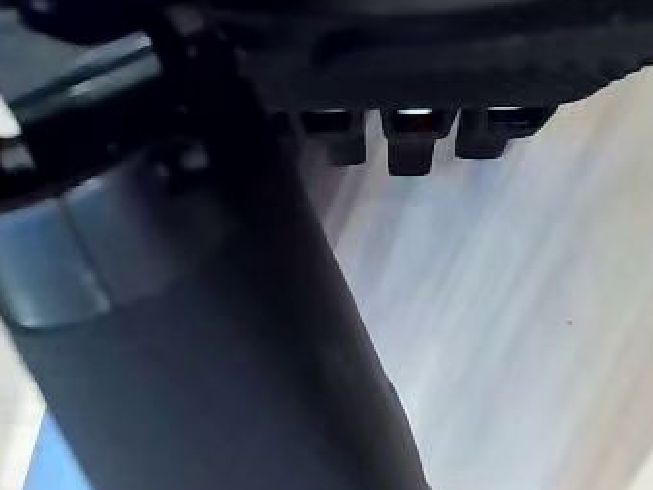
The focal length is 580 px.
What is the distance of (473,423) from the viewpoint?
0.589 ft

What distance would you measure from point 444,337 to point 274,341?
15.1cm

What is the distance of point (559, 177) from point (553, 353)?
5.1 cm

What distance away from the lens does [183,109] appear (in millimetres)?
53

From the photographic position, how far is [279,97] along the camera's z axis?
0.076 metres

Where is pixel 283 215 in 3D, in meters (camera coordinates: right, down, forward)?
(-0.004, -0.003, 0.060)

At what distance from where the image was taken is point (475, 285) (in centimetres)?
19.3

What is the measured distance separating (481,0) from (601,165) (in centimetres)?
12.3

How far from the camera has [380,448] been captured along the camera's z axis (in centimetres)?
6.9

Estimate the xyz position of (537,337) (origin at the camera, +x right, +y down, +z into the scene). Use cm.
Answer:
(5.9, 2.6, 16.4)

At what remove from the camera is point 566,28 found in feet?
0.176

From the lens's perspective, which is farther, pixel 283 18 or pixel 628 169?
pixel 628 169

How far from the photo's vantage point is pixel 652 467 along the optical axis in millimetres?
132

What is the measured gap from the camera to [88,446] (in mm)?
62

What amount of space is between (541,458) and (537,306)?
0.040 meters

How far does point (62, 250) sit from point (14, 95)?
1.6 cm

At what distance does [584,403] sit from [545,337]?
0.82 inches

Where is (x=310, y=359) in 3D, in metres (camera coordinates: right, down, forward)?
(-0.002, 0.012, 0.062)

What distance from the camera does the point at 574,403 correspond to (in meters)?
0.149
